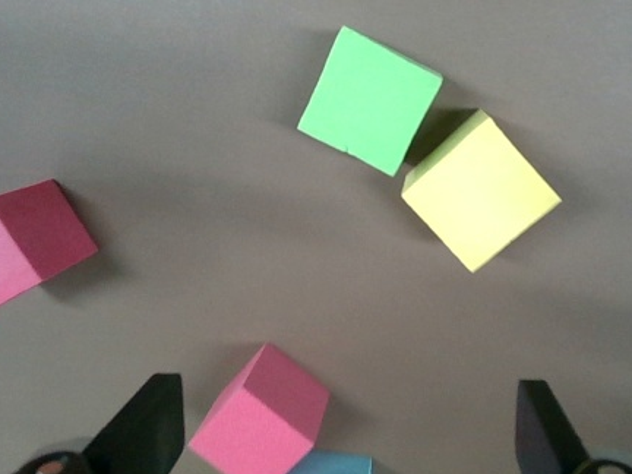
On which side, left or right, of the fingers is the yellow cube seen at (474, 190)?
Pretty sure it's right.
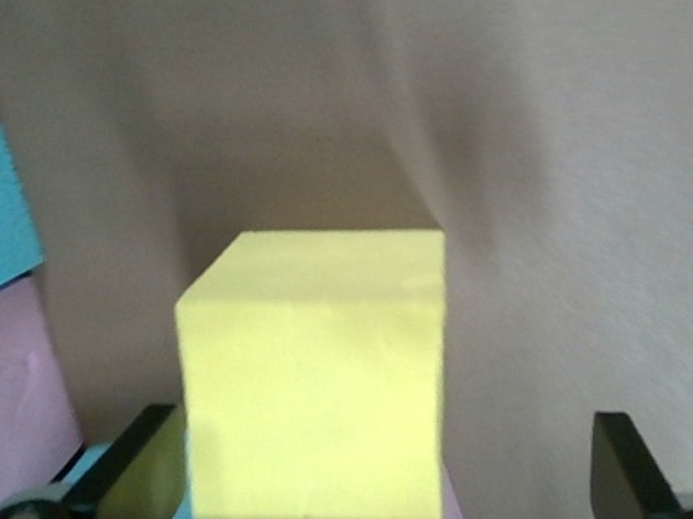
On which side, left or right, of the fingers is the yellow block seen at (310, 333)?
Pretty sure it's left.
